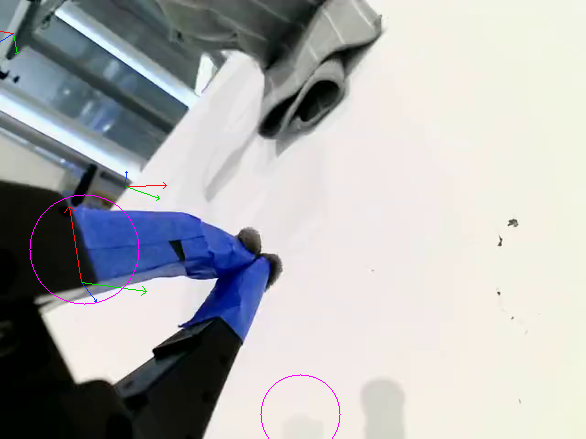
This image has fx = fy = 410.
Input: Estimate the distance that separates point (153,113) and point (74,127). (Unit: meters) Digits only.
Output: 0.466
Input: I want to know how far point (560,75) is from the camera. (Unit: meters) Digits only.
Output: 0.169
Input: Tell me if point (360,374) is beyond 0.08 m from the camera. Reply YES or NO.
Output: YES
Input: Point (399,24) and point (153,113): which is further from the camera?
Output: point (153,113)
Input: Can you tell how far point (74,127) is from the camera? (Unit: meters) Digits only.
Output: 2.122
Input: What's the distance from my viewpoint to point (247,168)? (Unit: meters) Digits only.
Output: 0.381
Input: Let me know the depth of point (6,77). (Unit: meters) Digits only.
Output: 1.996
